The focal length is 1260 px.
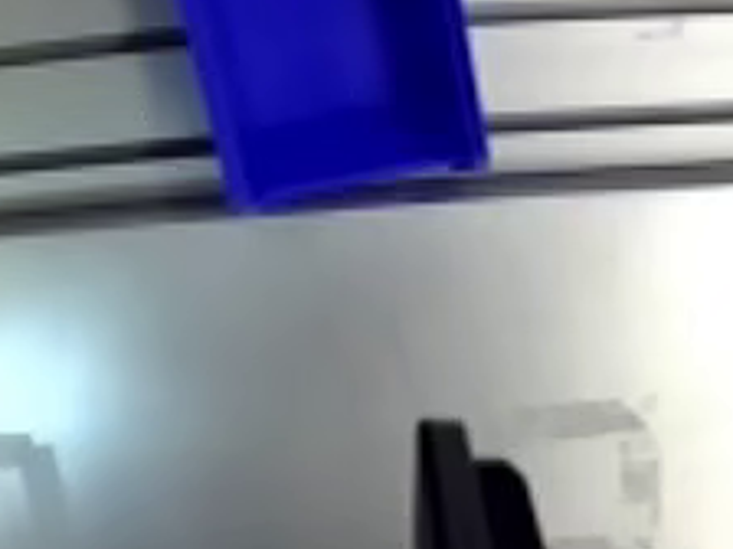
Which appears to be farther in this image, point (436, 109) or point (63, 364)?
point (63, 364)

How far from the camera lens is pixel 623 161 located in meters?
0.557

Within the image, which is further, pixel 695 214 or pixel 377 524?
pixel 377 524

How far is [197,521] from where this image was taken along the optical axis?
62.0 centimetres

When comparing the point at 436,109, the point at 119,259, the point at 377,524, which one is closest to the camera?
the point at 436,109

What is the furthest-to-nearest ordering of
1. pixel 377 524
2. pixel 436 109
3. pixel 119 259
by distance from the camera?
pixel 377 524 > pixel 119 259 > pixel 436 109

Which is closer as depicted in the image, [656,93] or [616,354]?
[656,93]

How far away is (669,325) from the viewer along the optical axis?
1.889ft

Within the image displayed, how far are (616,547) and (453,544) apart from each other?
0.506m

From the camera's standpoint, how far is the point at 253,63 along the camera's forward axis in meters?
0.532

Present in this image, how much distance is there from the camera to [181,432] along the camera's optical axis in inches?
23.58

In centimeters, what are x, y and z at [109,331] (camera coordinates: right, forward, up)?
(-11.9, 57.4, -2.6)

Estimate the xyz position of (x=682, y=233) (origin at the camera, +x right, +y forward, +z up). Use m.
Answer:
(0.143, 0.558, 0.019)

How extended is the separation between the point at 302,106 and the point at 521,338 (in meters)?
0.147

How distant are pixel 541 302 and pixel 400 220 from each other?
7.6 cm

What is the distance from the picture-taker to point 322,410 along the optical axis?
593 mm

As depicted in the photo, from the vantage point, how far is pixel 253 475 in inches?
23.99

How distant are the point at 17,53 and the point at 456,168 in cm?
20.1

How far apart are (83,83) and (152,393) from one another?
0.152 metres

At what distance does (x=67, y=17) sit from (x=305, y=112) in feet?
0.367

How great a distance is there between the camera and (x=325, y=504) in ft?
2.020

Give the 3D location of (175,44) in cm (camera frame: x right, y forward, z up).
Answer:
(-8.3, 53.8, 10.1)

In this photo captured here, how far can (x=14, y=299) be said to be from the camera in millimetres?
566
